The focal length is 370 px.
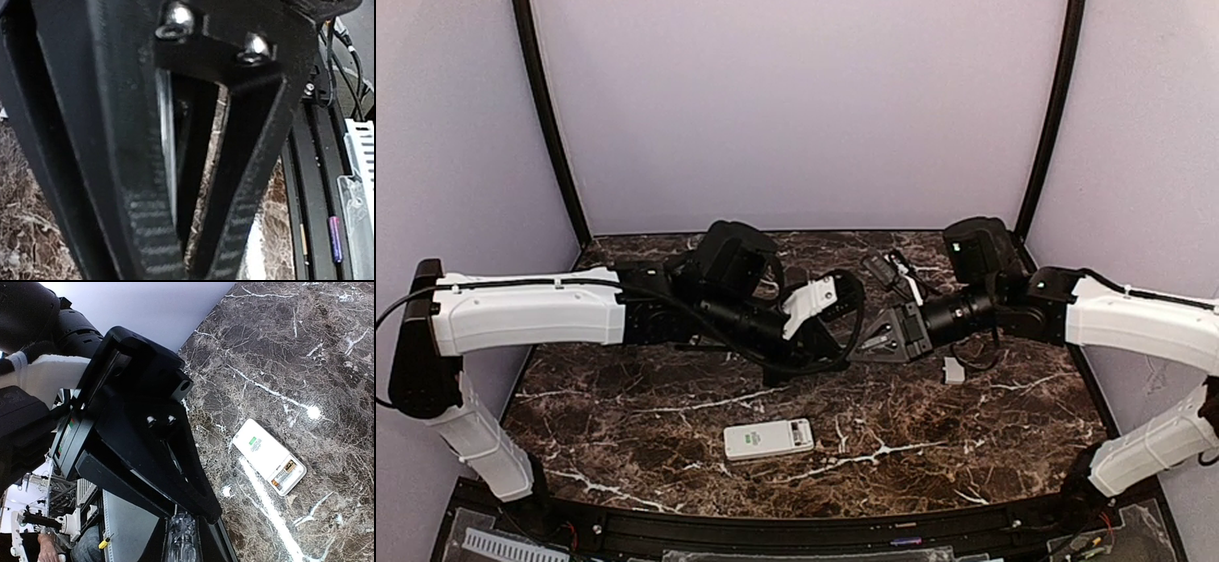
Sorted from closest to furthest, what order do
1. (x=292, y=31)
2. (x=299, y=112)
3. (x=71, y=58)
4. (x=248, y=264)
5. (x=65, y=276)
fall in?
(x=71, y=58) < (x=292, y=31) < (x=65, y=276) < (x=248, y=264) < (x=299, y=112)

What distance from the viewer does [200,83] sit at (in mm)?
98

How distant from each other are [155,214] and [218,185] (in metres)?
0.022

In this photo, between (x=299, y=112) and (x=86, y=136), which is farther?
(x=299, y=112)

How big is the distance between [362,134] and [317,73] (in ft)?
0.294

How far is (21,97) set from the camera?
7.1 centimetres

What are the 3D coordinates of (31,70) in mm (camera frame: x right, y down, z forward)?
(-32, -15, 72)

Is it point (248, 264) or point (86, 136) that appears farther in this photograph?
point (248, 264)

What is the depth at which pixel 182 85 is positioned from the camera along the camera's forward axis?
0.096 meters

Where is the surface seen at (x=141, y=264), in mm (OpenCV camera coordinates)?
(-8, 22, 64)

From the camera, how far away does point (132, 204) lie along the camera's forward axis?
6.1 centimetres

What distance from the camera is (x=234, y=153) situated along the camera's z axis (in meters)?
0.083

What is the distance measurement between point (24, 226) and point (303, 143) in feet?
0.939

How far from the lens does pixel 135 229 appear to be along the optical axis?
2.44 inches

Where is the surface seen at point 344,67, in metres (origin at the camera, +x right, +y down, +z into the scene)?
(0.202, -0.090, 0.446)

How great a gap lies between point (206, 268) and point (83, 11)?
5.5 centimetres

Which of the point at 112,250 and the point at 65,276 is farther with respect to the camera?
the point at 65,276

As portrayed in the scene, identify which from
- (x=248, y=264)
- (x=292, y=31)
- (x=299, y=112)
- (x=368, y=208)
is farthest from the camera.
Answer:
(x=299, y=112)

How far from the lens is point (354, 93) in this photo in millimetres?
428

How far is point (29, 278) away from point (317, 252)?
0.255 metres

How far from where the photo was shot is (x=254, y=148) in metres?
0.080

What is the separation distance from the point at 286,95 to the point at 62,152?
51 millimetres

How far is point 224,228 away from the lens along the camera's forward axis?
0.251 ft
